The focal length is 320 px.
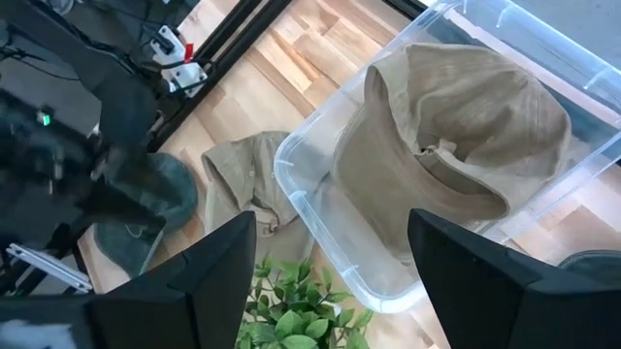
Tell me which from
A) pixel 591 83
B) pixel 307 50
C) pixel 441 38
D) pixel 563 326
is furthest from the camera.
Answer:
pixel 307 50

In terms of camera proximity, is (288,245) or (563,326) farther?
(288,245)

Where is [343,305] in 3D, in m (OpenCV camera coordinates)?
(0.035, 0.137, 0.330)

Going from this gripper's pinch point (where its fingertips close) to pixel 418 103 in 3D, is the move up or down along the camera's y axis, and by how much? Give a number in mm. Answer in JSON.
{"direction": "up", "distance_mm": 85}

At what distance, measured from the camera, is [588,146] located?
24.0cm

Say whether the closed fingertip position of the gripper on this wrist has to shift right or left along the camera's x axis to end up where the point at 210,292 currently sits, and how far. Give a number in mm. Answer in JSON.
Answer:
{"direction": "left", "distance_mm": 31}

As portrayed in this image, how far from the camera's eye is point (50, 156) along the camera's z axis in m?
0.27

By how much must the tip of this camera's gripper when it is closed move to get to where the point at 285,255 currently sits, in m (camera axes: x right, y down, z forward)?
(-0.044, 0.092, 0.325)

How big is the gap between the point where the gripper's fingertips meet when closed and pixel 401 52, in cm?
21.5

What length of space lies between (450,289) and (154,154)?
59.2 cm

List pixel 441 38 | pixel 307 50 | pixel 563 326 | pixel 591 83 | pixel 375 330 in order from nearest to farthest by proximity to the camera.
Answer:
1. pixel 563 326
2. pixel 591 83
3. pixel 441 38
4. pixel 375 330
5. pixel 307 50

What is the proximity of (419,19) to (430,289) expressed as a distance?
0.26 metres

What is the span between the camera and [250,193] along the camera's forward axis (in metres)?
0.47

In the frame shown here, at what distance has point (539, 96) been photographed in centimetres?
25.0

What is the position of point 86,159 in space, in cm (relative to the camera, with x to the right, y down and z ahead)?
(-20.6, -1.4, 28.8)

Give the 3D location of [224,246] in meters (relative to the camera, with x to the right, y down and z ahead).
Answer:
(-0.021, 0.017, 0.076)

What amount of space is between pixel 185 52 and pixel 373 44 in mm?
337

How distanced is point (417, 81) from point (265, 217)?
0.28 m

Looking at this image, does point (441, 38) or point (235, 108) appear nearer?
point (441, 38)

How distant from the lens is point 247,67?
547mm

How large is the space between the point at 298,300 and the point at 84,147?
244 millimetres

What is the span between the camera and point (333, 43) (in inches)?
19.19

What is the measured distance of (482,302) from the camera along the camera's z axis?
2.73 inches

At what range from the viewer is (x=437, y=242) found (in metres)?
0.09

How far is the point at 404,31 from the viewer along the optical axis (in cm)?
28.2

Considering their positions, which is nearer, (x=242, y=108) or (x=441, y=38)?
(x=441, y=38)

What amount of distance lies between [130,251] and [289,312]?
403 millimetres
